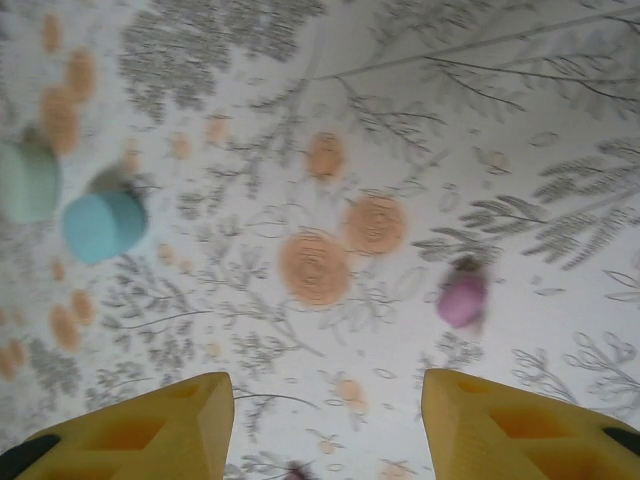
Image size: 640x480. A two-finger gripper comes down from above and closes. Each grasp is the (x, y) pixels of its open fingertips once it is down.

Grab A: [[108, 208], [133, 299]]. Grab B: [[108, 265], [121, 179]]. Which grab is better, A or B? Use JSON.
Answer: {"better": "B", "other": "finger_hits_object"}

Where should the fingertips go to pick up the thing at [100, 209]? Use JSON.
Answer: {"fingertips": [[101, 177], [127, 270]]}

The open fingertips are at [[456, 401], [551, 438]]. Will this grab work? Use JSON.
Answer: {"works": false, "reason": "misses"}

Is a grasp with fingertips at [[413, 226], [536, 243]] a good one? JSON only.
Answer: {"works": false, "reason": "misses"}

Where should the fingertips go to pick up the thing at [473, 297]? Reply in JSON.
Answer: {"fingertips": [[417, 286], [510, 313]]}

